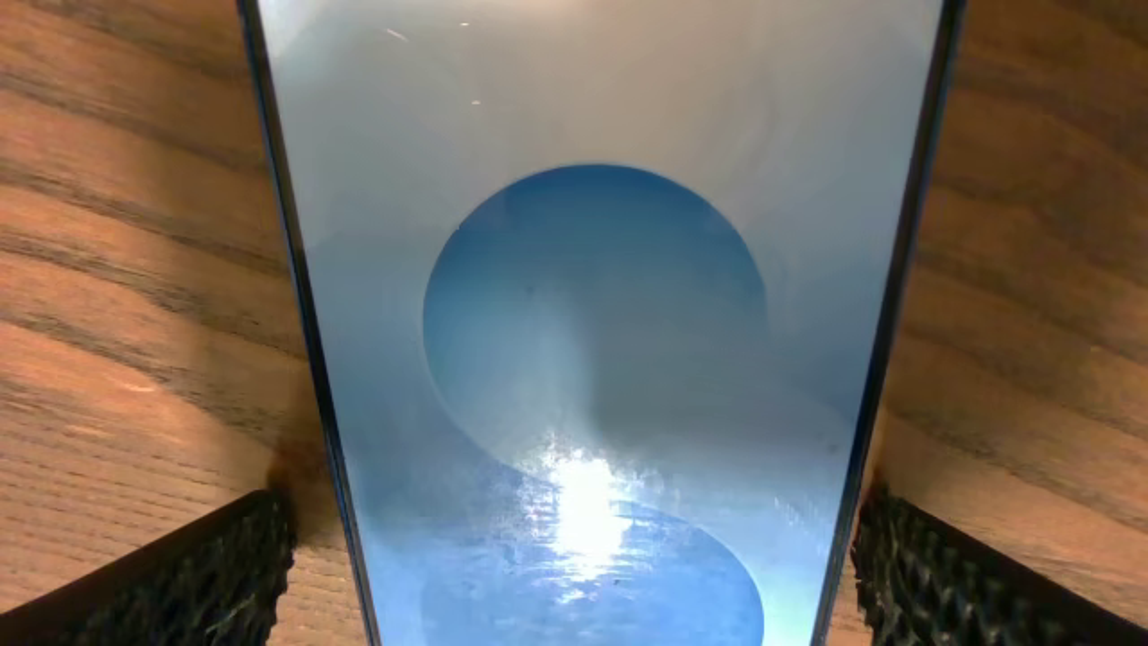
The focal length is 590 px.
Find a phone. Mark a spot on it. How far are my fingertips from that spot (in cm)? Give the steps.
Where the fingertips would meet: pixel (572, 530), depth: about 9.5 cm
Phone: pixel (600, 182), depth: about 6.7 cm
Forward = object depth - fingertip depth = 6.7 - 9.5 = -2.8 cm
Right of the fingertips: about 0.3 cm
Down from the fingertips: about -5.0 cm
Total distance = sqrt(forward^2 + right^2 + down^2) = sqrt((-2.8)^2 + 0.3^2 + (-5.0)^2) = 5.7 cm
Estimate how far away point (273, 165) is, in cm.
7.1
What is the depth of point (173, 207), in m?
0.08
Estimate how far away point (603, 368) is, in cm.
7.6
